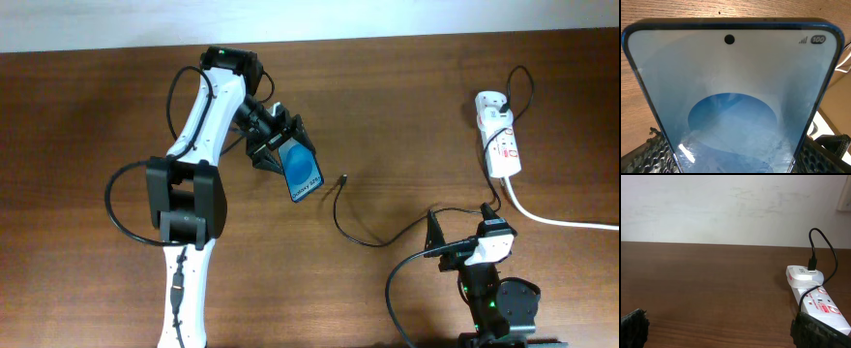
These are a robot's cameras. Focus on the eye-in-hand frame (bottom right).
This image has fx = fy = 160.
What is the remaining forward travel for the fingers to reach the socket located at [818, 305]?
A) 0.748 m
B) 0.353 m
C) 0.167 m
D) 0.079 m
C
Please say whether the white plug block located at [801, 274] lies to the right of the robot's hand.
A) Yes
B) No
A
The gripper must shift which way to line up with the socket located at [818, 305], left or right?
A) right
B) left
A
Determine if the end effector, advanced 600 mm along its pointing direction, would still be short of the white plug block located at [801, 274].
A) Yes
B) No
B
